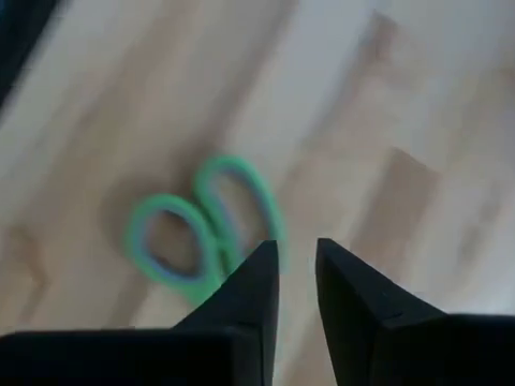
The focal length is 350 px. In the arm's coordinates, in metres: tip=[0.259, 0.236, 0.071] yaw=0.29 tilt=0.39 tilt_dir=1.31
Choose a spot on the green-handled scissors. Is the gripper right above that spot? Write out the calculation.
Green-handled scissors: at (197, 232)
Spot straight below the gripper: (251, 226)
Gap right in the picture ~ -0.027 m
Gap up in the picture ~ -0.001 m
Picture right, in the arm's axes = (cos(yaw), sin(yaw)) = (cos(0.29), sin(0.29)) = (0.958, 0.286)
Picture up, in the arm's axes = (-sin(yaw), cos(yaw)) = (-0.286, 0.958)
Move = gap right * picture right + gap up * picture up = -0.027 * (0.958, 0.286) + (-0.001) * (-0.286, 0.958) = (-0.026, -0.009) m
Target = tip + move = (0.259, 0.236) + (-0.026, -0.009) = (0.233, 0.227) m
Length of the move = sqrt((-0.026)**2 + (-0.009)**2) = 0.028 m
Lined up (within 0.02 m)? 0.028 >= 0.02, so no
